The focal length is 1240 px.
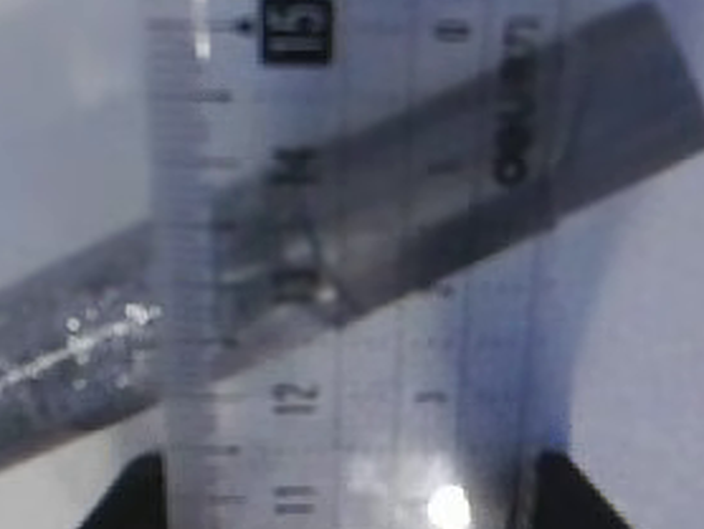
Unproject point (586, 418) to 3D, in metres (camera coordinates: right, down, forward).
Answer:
(0.022, 0.014, 0.116)

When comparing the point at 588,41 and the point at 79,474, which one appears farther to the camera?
the point at 79,474

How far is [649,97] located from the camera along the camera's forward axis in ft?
0.313

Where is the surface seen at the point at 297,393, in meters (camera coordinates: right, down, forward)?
(-0.004, 0.010, 0.101)

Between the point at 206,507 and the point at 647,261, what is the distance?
43 millimetres

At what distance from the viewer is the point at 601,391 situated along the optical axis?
115 mm

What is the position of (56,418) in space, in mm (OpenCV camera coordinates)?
(-25, 13, 106)

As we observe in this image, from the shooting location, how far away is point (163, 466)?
11.5cm

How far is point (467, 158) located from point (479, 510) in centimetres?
3.3

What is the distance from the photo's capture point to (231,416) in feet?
0.333

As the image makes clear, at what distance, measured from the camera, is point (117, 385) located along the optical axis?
10.3 cm

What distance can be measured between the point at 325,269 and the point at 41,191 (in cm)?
2.8

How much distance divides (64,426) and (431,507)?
3.2 centimetres

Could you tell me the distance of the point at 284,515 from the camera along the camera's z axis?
106 millimetres

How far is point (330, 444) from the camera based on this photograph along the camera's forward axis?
0.103m

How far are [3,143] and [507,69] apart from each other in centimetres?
4.4

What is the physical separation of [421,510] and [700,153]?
0.124 ft

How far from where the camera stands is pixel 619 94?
3.73 inches

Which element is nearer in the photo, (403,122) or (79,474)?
(403,122)

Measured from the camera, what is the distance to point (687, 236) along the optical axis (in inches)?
4.22
